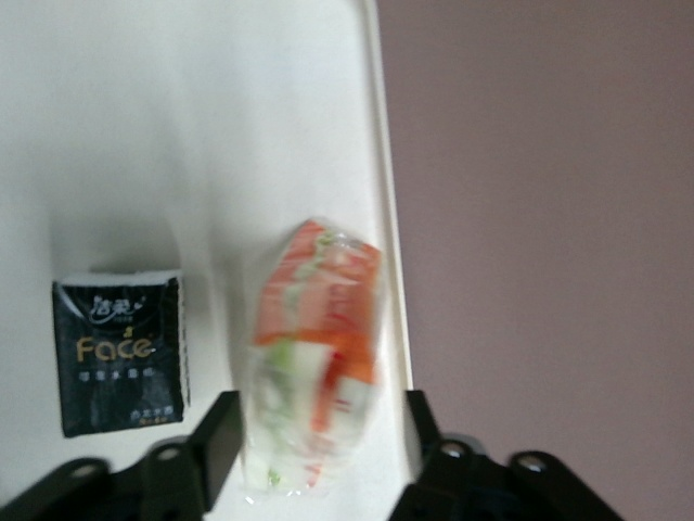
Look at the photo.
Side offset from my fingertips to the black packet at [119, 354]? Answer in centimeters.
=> 10 left
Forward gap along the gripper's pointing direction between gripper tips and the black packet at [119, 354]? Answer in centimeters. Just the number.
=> 4
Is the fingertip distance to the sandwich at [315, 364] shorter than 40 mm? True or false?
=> True
